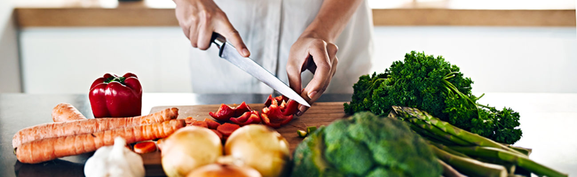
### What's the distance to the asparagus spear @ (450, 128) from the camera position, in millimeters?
550

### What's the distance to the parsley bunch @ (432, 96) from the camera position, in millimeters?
614

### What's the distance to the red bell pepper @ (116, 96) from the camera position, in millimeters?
664

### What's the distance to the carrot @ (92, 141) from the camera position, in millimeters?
541

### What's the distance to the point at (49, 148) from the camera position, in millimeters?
525

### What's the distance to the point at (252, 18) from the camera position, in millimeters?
901

